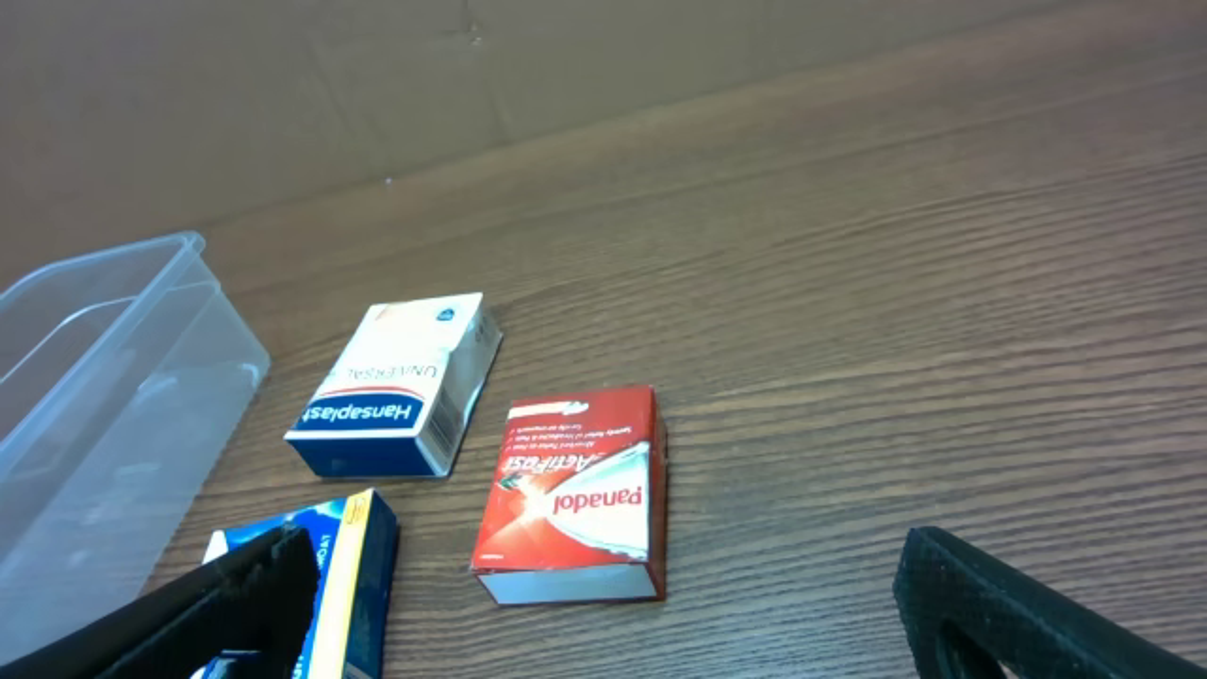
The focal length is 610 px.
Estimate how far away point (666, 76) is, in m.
0.57
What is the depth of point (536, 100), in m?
0.58
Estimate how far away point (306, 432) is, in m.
0.31
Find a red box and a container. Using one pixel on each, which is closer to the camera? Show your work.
Red box: at (572, 536), depth ≈ 23.8 cm
Container: at (132, 351), depth ≈ 31.1 cm
Depths: 23.8 < 31.1
Closer: red box
